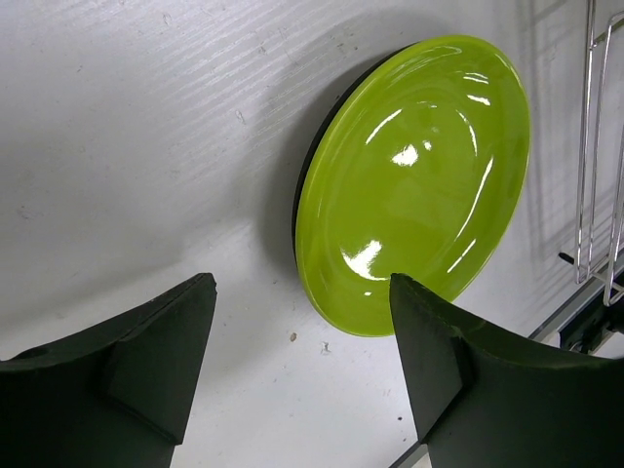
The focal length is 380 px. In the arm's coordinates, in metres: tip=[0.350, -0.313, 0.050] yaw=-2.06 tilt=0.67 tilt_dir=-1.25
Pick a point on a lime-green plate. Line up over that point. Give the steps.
Lime-green plate: pixel (414, 175)
Going straight down, the gripper lands at: (266, 247)
Offset right in the picture ~ 0.078 m
Offset up in the picture ~ 0.026 m
Picture right, in the arm's axes = (cos(yaw), sin(yaw)) = (cos(-2.06), sin(-2.06)) = (-0.470, -0.883)
Picture up, in the arm's axes = (-sin(yaw), cos(yaw)) = (0.883, -0.470)
Move = offset right * picture right + offset up * picture up = 0.078 * (-0.470, -0.883) + 0.026 * (0.883, -0.470) = (-0.014, -0.081) m
Goal = tip + move = (0.350, -0.313) + (-0.014, -0.081) = (0.336, -0.394) m
Distance to move = sqrt((-0.014)**2 + (-0.081)**2) = 0.082 m
Lined up before moving (within 0.02 m)? 0.082 >= 0.02, so no
